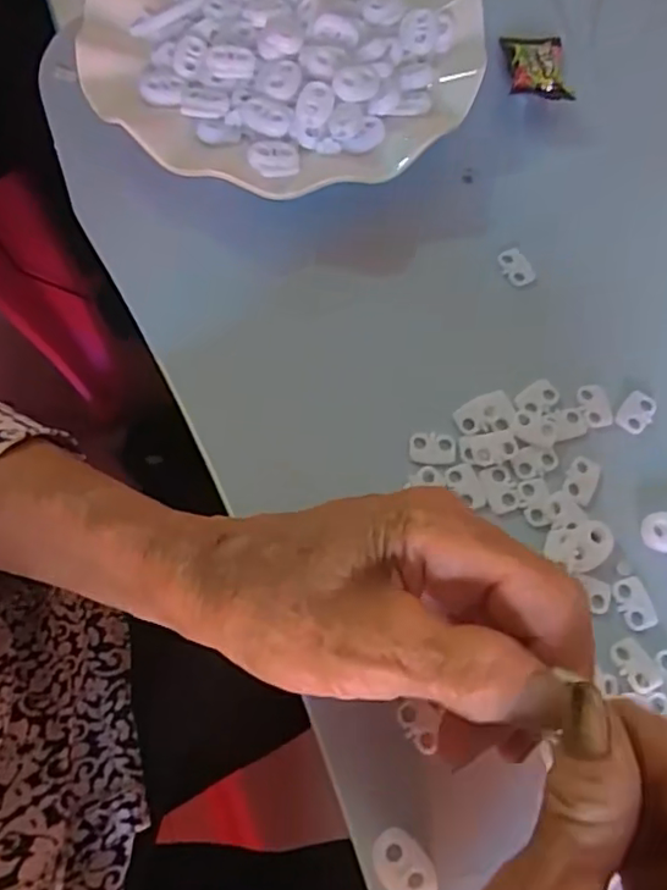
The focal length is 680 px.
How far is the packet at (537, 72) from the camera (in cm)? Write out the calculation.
Edge pixels: (499, 38), (574, 99)
Actual size: about 4.7 cm
Size in the image = sqrt((574 - 499)^2 + (99 - 38)^2) = 97 px
Depth = focal length * actual size / size in the image = 680 * 4.7 / 97 = 32.9 cm
